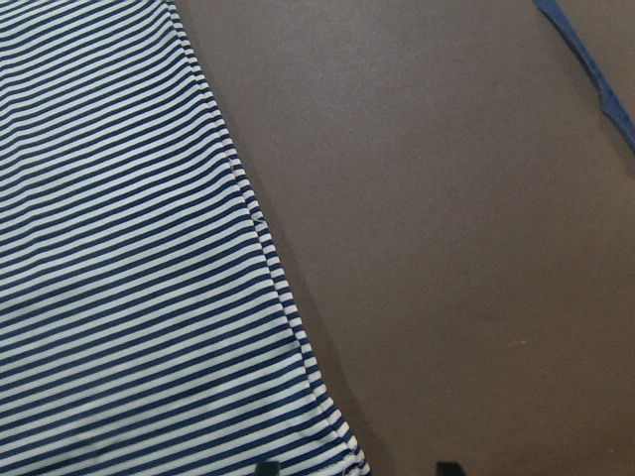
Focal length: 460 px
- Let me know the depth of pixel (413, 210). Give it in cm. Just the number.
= 22.4
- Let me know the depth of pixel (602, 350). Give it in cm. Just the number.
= 19.9
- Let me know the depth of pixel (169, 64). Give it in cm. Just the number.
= 25.9
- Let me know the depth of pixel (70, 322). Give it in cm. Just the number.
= 23.3
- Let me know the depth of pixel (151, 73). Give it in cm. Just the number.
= 26.1
